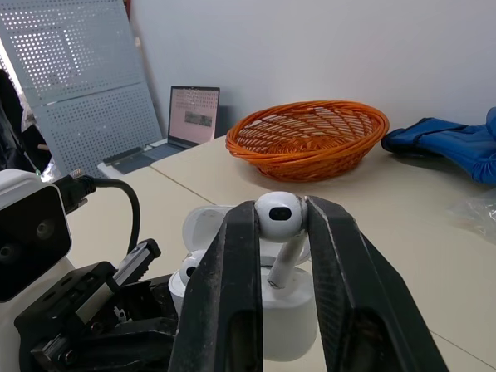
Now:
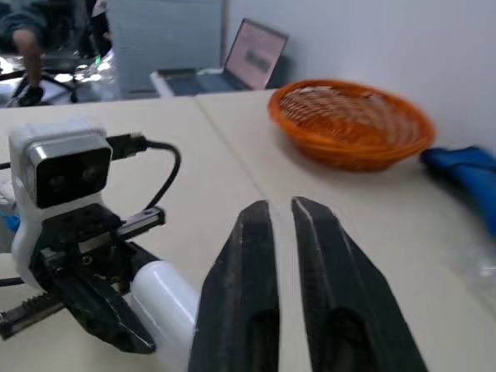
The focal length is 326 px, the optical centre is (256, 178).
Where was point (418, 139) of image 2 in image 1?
[374, 128]
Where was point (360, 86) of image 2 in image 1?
[301, 104]
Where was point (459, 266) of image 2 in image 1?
[466, 222]
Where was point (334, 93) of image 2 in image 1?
[281, 118]
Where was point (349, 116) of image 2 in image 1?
[303, 134]
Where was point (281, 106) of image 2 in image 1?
[238, 144]
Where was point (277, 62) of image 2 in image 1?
[217, 113]
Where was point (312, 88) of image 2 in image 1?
[260, 120]
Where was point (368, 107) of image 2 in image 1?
[317, 120]
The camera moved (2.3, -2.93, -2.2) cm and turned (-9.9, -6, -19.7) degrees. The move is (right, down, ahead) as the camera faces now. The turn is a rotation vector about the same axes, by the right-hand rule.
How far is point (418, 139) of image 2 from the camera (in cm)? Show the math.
In image 1: (374, 128)
Lens distortion: small
Corrected for the turn = (374, 128) rotated by (9.9, 6, 19.7) degrees = (439, 119)
Shift in x = 439 - 418 = 21 px
Pixels from centre = 439 - 256 = 183 px
Depth = (focal length × move right - pixels from centre × move ahead) / shift = (326 × 2.3 - 183 × (-2.2)) / 21 = (749.8 - (-402.6)) / 21 = 1152.4 / 21 = 54.9 cm
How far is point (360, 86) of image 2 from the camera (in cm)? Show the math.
In image 1: (301, 104)
Lens distortion: small
Corrected for the turn = (301, 104) rotated by (9.9, 6, 19.7) degrees = (374, 68)
Shift in y = 68 - 86 = -18 px
Pixels from centre = 68 - 178 = -110 px
Depth = (focal length × move down - pixels from centre × move ahead) / shift = (326 × (-2.93) - (-110) × (-2.2)) / (-18) = (-955.18 - 242) / (-18) = -1197.18 / (-18) = 66.5 cm
